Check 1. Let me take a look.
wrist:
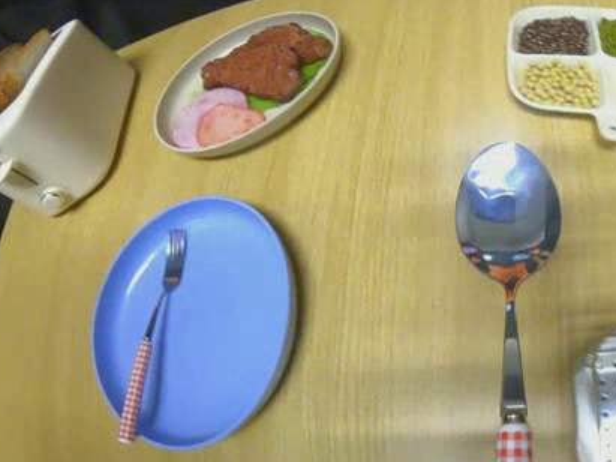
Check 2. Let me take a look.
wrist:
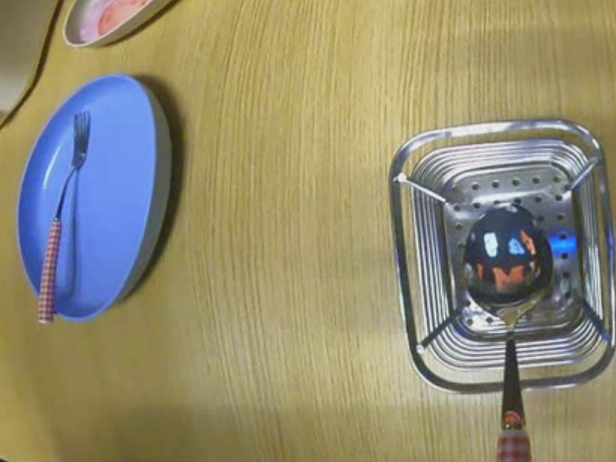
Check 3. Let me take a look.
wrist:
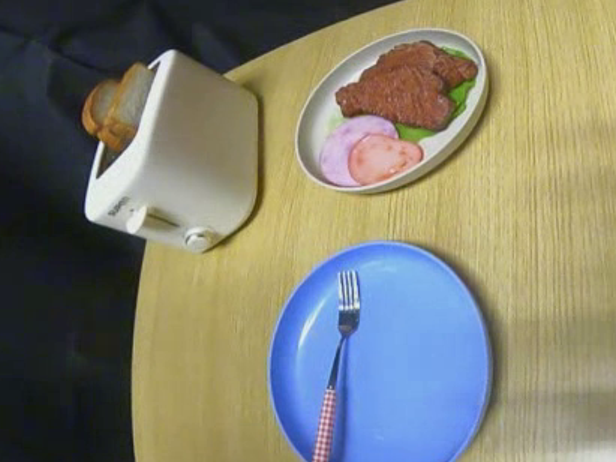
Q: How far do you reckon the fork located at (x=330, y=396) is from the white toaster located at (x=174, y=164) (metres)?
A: approx. 0.278 metres
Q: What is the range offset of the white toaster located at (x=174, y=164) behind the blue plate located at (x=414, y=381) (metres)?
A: approx. 0.113 metres
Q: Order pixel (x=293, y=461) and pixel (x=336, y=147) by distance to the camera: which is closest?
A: pixel (x=293, y=461)
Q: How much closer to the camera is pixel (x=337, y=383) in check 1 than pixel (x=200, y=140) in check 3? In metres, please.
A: 0.166 metres
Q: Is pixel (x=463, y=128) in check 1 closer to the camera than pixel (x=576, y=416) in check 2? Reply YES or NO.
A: NO
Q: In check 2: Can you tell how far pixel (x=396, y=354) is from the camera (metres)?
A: approx. 0.283 metres
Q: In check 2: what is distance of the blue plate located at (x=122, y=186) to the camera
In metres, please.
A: approx. 0.378 metres
